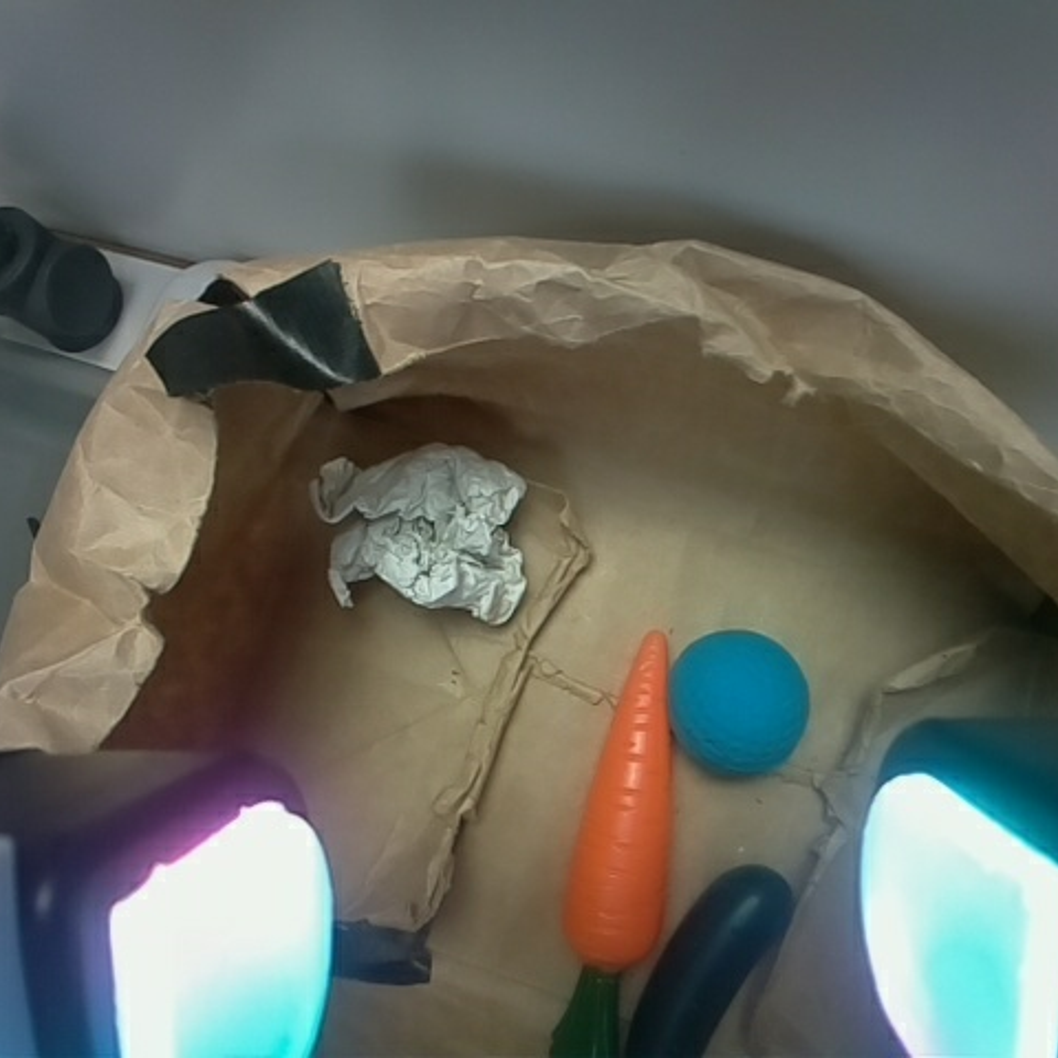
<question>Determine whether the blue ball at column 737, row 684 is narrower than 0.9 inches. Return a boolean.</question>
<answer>False</answer>
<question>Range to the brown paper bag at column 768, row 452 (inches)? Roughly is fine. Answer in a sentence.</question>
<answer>I'd say 9 inches.</answer>
